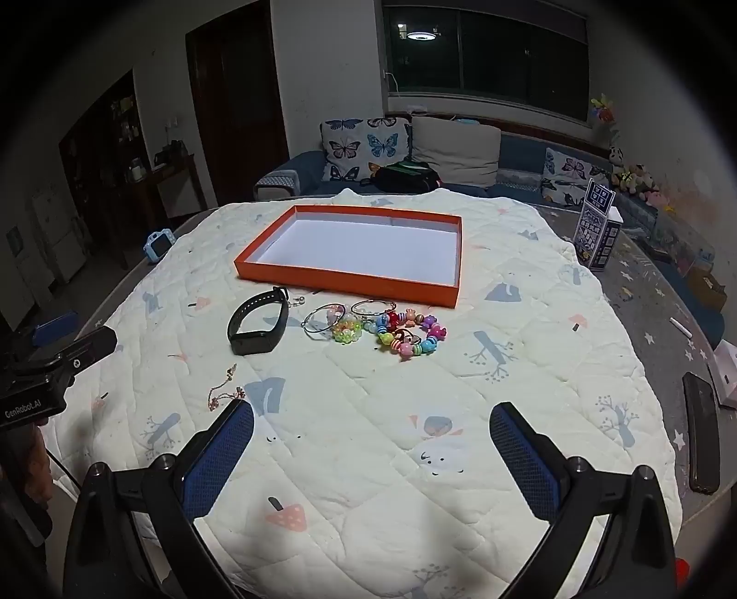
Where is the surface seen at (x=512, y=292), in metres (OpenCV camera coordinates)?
(0.174, -0.032, 0.314)

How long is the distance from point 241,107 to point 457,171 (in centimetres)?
192.3

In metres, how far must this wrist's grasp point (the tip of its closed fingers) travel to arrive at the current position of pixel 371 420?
0.098

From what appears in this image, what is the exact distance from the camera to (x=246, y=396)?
0.238m

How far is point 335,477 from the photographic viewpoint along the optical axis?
0.183 m

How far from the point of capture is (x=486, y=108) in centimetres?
185.1

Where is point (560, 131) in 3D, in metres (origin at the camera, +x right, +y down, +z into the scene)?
(1.814, -1.788, 1.781)

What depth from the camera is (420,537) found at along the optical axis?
0.476 feet

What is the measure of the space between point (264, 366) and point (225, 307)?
0.411 ft

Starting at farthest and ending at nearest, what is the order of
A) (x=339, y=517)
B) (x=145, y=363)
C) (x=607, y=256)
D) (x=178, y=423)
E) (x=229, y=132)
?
(x=229, y=132) > (x=607, y=256) > (x=145, y=363) > (x=178, y=423) > (x=339, y=517)

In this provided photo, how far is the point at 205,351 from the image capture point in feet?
0.924

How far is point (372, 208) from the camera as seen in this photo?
1.484ft

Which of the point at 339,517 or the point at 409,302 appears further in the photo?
the point at 409,302

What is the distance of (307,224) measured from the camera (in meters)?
0.480

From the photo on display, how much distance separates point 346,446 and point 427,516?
0.082 metres

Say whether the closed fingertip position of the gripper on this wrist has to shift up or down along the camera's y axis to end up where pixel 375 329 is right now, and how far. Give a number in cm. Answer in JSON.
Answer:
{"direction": "up", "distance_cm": 2.5}

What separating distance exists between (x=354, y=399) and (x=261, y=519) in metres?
0.127

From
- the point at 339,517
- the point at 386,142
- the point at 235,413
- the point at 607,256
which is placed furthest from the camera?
the point at 386,142

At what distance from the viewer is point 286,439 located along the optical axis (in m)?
0.207

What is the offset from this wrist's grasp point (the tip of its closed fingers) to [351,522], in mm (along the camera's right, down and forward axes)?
(-14, 102, 28)

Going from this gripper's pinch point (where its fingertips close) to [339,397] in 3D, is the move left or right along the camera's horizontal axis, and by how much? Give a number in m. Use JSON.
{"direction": "left", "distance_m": 0.027}

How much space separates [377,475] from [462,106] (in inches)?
107.94

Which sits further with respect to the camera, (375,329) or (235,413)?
(375,329)

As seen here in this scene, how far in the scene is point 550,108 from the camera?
1.747m

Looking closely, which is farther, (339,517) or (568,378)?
(568,378)

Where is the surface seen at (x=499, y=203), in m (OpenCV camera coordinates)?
(0.276, -0.247, 0.525)

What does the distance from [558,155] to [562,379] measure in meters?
2.091
